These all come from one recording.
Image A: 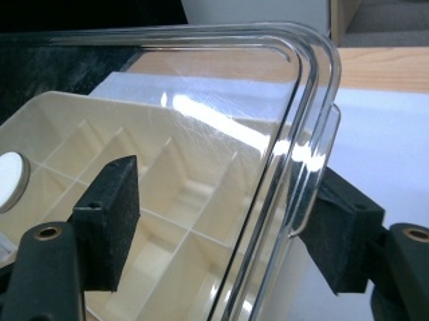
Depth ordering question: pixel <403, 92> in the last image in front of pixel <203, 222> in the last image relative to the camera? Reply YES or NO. NO
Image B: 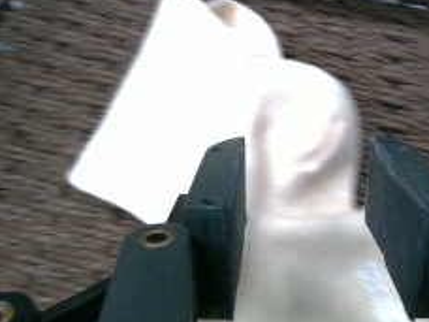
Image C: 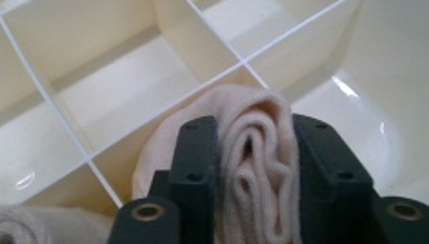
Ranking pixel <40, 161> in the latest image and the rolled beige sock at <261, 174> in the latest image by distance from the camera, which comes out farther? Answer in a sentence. Between pixel <40, 161> in the latest image and the rolled beige sock at <261, 174> in the latest image, the more distant from the lens is pixel <40, 161> in the latest image.
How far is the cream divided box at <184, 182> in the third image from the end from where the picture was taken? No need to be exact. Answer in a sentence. Measured from the camera, the cream divided box at <184, 182> in the third image from the end is 24 cm away.
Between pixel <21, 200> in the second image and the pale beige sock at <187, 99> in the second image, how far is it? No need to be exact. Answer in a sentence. As the crow flies, the pale beige sock at <187, 99> in the second image to pixel <21, 200> in the second image is 8 cm.
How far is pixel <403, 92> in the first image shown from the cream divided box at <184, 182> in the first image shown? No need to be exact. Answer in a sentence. Measured point to point, pixel <403, 92> in the first image shown and the cream divided box at <184, 182> in the first image shown are 20 cm apart.
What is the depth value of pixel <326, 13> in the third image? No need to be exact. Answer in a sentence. The picture puts pixel <326, 13> in the third image at a depth of 14 cm.
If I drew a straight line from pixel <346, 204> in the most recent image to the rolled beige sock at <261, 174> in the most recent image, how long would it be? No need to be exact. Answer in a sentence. Going straight from pixel <346, 204> in the most recent image to the rolled beige sock at <261, 174> in the most recent image covers 2 cm.
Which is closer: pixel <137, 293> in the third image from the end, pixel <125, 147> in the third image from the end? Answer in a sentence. Checking pixel <137, 293> in the third image from the end against pixel <125, 147> in the third image from the end, the one with less depth is pixel <137, 293> in the third image from the end.
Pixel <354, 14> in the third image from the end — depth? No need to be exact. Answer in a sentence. Seen from the camera, pixel <354, 14> in the third image from the end lies at a depth of 144 cm.
